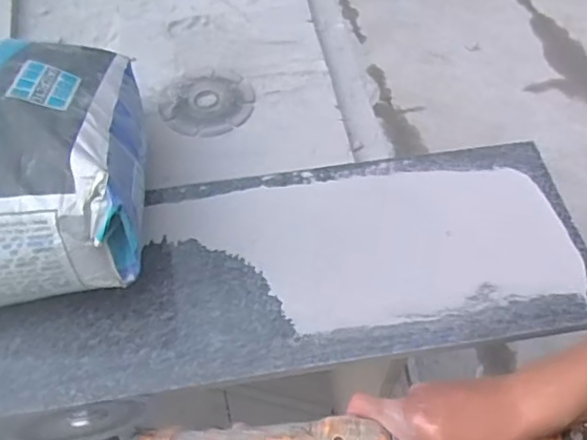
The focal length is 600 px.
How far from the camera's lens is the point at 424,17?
191.3 cm

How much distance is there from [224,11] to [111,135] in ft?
1.130

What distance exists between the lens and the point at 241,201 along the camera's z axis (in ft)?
1.914

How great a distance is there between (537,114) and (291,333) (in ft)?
4.553

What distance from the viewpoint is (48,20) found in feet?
2.616

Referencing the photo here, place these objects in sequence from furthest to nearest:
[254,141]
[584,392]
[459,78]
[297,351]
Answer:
[459,78]
[254,141]
[297,351]
[584,392]

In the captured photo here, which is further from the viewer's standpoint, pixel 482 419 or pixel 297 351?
pixel 297 351

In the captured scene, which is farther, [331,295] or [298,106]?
[298,106]

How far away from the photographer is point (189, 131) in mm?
658

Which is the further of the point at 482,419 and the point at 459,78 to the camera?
the point at 459,78

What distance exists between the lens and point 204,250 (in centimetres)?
55.4

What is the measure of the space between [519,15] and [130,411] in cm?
182.0

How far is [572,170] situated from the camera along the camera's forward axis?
1.578 meters

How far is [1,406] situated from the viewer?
1.547 ft

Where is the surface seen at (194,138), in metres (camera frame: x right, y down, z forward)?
(-0.108, -0.089, 0.655)

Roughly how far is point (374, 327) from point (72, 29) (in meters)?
0.560

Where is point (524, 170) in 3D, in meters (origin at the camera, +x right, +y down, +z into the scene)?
(0.232, -0.050, 0.606)

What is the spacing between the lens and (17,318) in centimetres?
51.5

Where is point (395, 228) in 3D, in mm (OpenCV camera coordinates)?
(97, 8, 572)

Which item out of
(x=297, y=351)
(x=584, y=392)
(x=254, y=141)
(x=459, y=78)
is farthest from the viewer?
(x=459, y=78)

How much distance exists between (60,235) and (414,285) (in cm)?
29.8

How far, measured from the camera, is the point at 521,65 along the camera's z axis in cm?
173.0

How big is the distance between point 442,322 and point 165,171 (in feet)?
1.043
